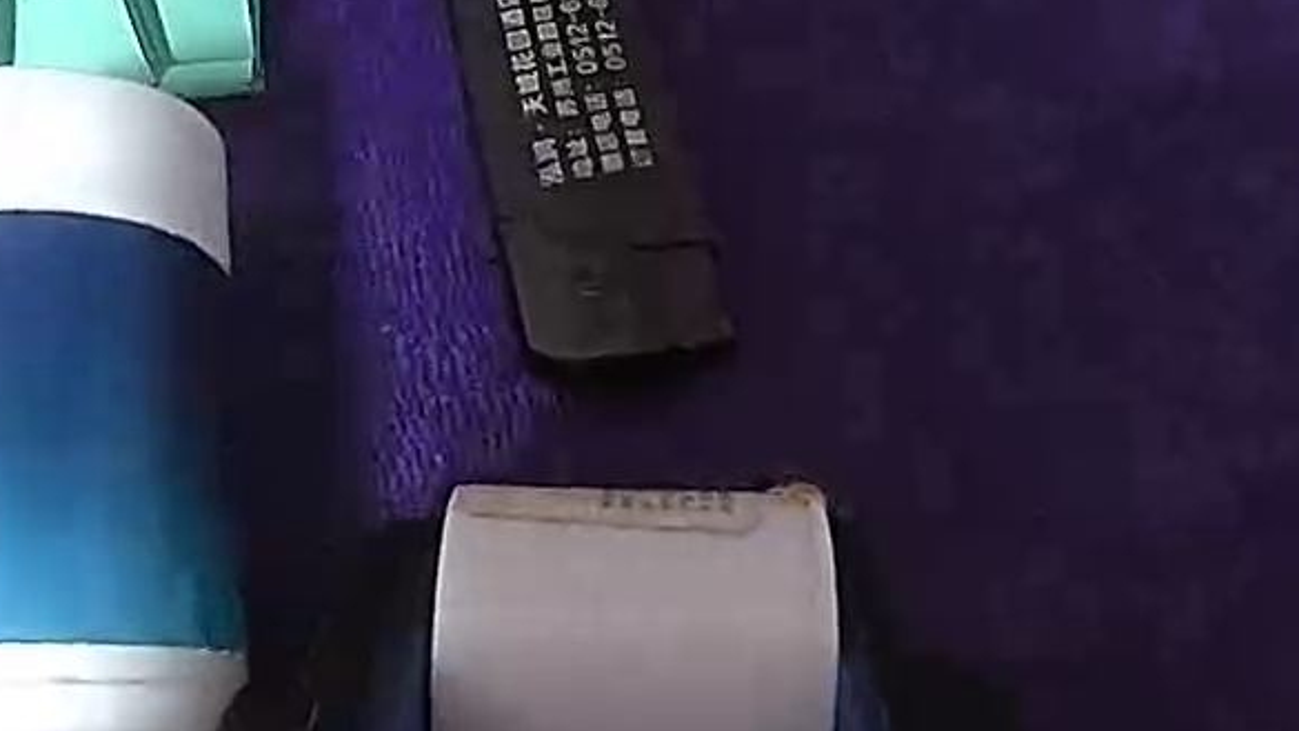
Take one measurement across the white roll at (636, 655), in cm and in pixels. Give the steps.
True span ~ 3.1 cm
Endpoints: (431, 655), (836, 655)
Span in pixels = 836 - 431 = 405 px
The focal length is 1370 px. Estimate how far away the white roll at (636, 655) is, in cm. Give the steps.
Distance from the camera = focal length * true span / span in pixels = 1370 * 3.1 / 405 = 10.5 cm
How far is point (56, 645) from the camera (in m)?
0.090
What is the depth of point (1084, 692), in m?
0.125
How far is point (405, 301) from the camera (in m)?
0.136
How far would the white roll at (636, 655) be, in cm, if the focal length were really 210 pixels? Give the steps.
Distance from the camera = focal length * true span / span in pixels = 210 * 3.1 / 405 = 1.6 cm
